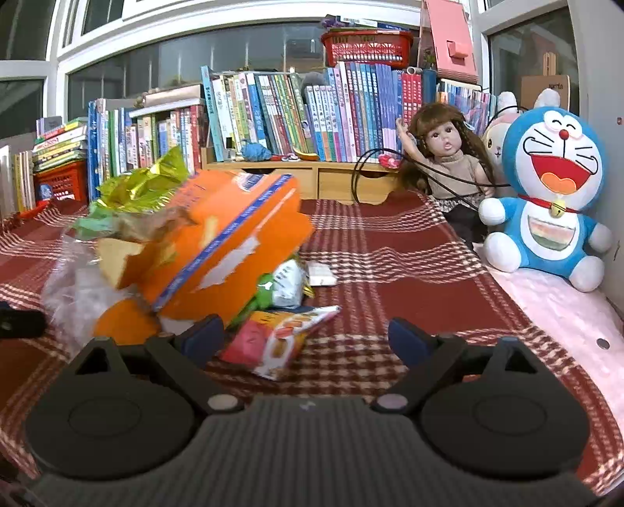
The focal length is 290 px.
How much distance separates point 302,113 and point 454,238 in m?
0.454

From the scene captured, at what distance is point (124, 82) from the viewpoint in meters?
0.797

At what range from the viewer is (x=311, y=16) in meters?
0.623

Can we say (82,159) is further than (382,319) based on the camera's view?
Yes

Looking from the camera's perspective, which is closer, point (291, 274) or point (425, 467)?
point (425, 467)

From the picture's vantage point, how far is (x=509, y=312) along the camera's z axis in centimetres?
23.4

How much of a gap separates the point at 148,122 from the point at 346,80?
48.9cm

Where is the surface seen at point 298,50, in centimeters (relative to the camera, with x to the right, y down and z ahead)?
(-2.8, -61.1, 75.7)

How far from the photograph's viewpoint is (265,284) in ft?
0.702

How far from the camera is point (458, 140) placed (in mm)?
454

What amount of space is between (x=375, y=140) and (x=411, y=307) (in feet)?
1.550

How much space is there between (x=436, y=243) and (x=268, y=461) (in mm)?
381

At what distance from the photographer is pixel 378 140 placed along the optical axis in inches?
24.24

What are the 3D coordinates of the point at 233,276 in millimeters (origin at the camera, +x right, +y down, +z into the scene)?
(-51, 20, 197)

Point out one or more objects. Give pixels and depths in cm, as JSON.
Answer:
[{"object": "red snack packet", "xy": [280, 338], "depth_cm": 19.7}, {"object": "blue plush toy", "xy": [546, 194], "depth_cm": 28.5}, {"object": "doll", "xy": [444, 163], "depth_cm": 48.3}]

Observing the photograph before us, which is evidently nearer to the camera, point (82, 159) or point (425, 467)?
point (425, 467)

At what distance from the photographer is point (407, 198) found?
1.756 feet

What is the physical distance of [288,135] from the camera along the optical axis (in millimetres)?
652
